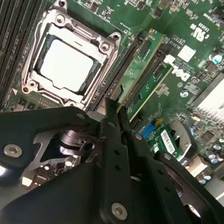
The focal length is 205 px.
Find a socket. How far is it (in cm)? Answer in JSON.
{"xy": [65, 64], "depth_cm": 19.8}
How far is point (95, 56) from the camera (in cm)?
19.4
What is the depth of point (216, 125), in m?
0.235
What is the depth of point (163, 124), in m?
0.215
